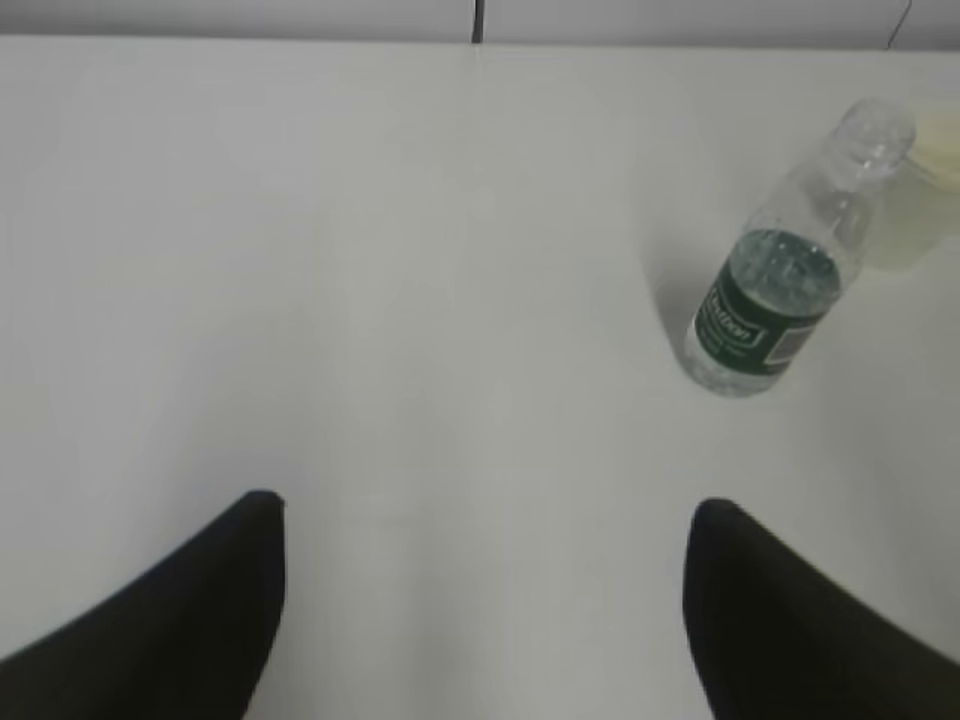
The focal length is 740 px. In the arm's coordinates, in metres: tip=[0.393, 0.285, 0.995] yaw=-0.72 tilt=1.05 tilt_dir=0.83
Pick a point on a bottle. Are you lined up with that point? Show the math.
Bottle: pixel (773, 291)
Going straight down, the gripper lands: below the picture
Error right in the picture ≈ 0.143 m
Error up in the picture ≈ 0.192 m
Picture right, in the arm's axes = (cos(yaw), sin(yaw)) = (cos(-0.72), sin(-0.72)) = (0.752, -0.659)
Picture up, in the arm's axes = (-sin(yaw), cos(yaw)) = (0.659, 0.752)
Move = error right × picture right + error up × picture up = 0.143 × (0.752, -0.659) + 0.192 × (0.659, 0.752) = (0.234, 0.050) m
Target = tip + move = (0.393, 0.285) + (0.234, 0.050) = (0.627, 0.335) m
Distance to move = √(0.234² + 0.050²) = 0.239 m
Lined up (within 0.02 m)? 0.239 ≥ 0.02, so no
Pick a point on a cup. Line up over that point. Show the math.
Cup: pixel (924, 201)
Going straight down, the gripper lands: below the picture
Error right in the picture ≈ 0.273 m
Error up in the picture ≈ 0.300 m
Picture right, in the arm's axes = (cos(yaw), sin(yaw)) = (cos(-0.72), sin(-0.72)) = (0.752, -0.659)
Picture up, in the arm's axes = (-sin(yaw), cos(yaw)) = (0.659, 0.752)
Move = error right × picture right + error up × picture up = 0.273 × (0.752, -0.659) + 0.300 × (0.659, 0.752) = (0.403, 0.046) m
Target = tip + move = (0.393, 0.285) + (0.403, 0.046) = (0.796, 0.331) m
Distance to move = √(0.403² + 0.046²) = 0.406 m
Lined up before the move (within 0.02 m)? 0.406 ≥ 0.02, so no
